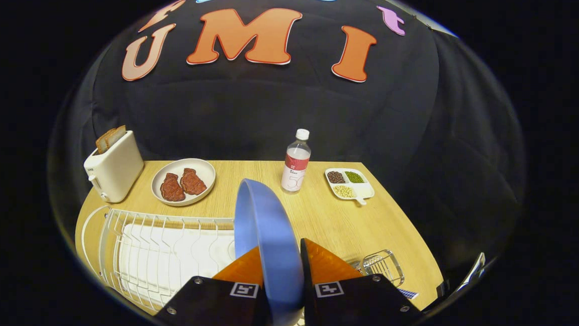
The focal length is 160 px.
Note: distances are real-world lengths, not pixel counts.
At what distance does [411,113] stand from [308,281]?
84.6 cm

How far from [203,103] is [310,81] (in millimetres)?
362

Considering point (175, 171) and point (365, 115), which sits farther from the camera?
point (365, 115)

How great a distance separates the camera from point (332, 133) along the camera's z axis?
0.626 metres

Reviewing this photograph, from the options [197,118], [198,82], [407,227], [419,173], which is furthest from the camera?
[419,173]

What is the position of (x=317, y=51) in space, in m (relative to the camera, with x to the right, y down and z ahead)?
(0.093, -0.423, 0.416)

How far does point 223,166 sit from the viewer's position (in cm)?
49.1

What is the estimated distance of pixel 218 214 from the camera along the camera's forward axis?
1.060ft

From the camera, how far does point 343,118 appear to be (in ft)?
1.938

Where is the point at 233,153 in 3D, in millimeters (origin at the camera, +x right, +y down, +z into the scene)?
(-213, -41, 596)

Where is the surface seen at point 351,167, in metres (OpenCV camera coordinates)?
(0.255, 0.016, 0.638)

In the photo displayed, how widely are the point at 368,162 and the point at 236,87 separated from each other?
2.212 ft

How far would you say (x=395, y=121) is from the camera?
2.019 feet

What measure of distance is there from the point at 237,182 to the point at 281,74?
16.01 inches

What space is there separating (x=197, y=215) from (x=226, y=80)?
1.487 ft

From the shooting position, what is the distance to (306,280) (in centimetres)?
7.4

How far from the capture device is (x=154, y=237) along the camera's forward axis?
0.704 ft

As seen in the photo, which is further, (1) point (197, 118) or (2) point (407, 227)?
(1) point (197, 118)

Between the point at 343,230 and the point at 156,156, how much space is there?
74.5 cm

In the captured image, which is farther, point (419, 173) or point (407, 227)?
point (419, 173)

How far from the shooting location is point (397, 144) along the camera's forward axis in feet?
2.234

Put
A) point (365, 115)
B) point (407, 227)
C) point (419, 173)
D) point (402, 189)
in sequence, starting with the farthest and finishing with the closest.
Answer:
1. point (402, 189)
2. point (419, 173)
3. point (365, 115)
4. point (407, 227)

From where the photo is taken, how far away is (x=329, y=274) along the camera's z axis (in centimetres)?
7.6
